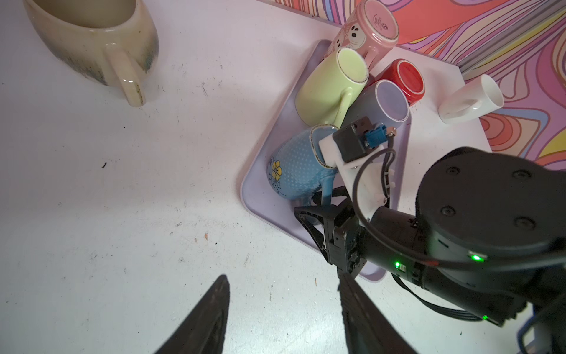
- left/right + up/down from the gripper's centerline to the green mug @ <327, 88>
[cm] Use a full sentence.
- Getting the TCP in line with the green mug @ <327, 88> takes 6.6 centimetres right and 6.2 centimetres up.
- How far past the fingertips, in the pointing direction, is the green mug @ <327, 88> (cm)? Use a full sentence.
- The gripper's remaining advance to be level with the green mug @ <327, 88> is 24.5 centimetres.
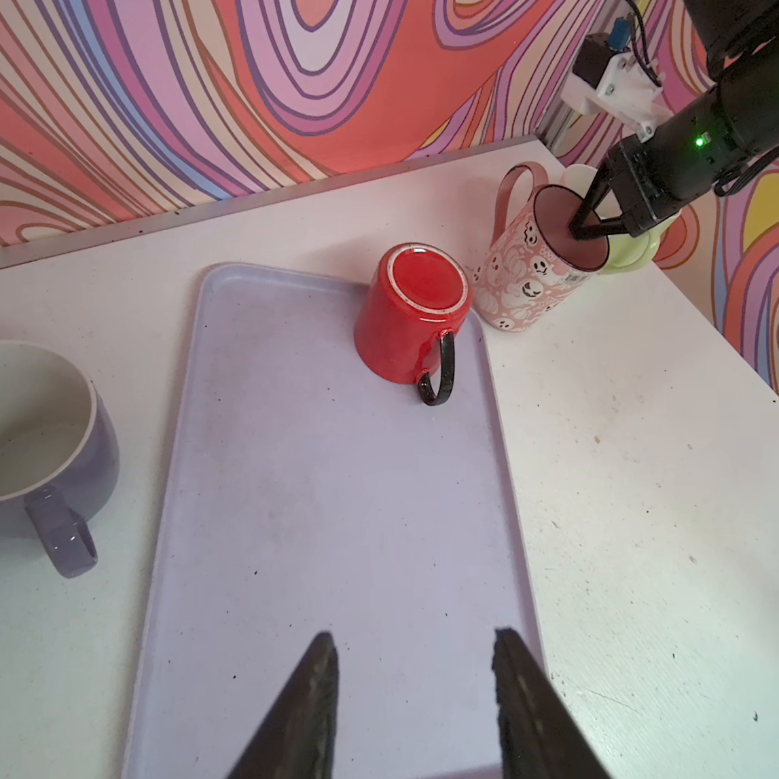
- How far past the fingertips, in the pointing direction, is the pink mug @ <527, 279> (cm)? Use a full sentence.
- The gripper's remaining advance to be level with the pink mug @ <527, 279> is 36.6 centimetres.
